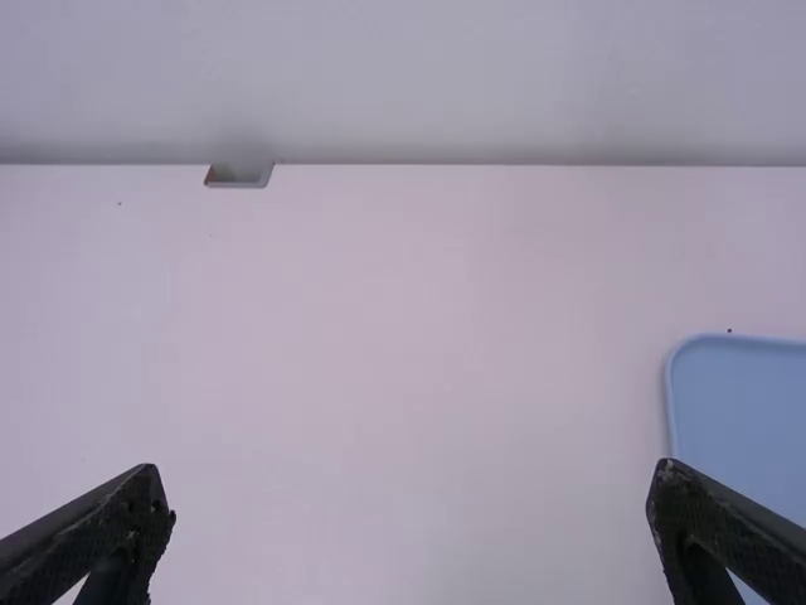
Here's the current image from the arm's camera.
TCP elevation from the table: 22.5 cm
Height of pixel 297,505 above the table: 0.0 cm
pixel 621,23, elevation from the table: 11.5 cm
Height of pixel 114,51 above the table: 10.5 cm
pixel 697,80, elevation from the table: 6.9 cm
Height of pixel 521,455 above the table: 0.0 cm
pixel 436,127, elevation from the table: 2.5 cm
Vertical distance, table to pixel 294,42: 10.7 cm
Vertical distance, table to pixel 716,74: 7.4 cm
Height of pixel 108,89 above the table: 7.0 cm
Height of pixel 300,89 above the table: 6.5 cm
